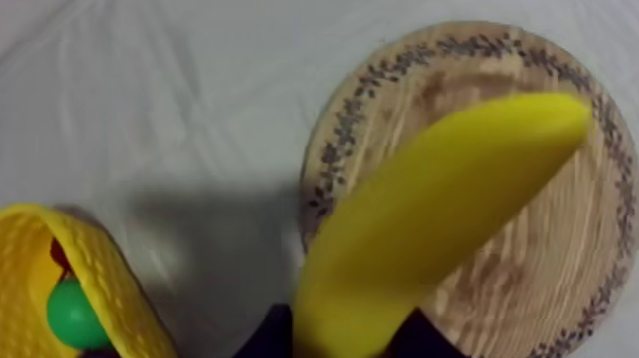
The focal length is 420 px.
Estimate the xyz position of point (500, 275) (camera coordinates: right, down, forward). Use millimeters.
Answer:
(153, 82, 325)

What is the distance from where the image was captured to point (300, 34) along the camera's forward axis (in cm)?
36.1

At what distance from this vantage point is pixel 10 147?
0.387 meters

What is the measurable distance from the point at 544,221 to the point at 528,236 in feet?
0.068

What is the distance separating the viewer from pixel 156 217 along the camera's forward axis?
37.0cm

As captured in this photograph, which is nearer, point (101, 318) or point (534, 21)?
point (101, 318)

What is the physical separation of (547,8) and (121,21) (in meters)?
0.431

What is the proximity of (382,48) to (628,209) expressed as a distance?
285 millimetres

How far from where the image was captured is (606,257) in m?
0.320

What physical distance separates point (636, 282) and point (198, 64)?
0.488m

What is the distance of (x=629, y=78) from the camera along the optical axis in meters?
0.330

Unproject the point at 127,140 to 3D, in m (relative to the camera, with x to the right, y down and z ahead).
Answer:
(-0.186, -0.038, 0.373)

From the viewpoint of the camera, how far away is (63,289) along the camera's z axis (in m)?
0.310

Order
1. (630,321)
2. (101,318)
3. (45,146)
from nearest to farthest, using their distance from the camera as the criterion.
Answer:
(101,318) → (630,321) → (45,146)

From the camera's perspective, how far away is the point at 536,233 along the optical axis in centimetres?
32.6

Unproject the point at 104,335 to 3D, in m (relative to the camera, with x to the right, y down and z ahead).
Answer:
(-0.186, 0.135, 0.308)

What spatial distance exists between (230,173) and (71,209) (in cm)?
18.1

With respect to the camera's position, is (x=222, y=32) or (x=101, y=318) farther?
(x=222, y=32)

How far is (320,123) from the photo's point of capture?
354 mm

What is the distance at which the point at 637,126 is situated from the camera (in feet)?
1.081

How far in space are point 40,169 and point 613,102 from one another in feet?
1.951

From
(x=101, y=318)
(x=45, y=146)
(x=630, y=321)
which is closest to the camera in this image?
(x=101, y=318)
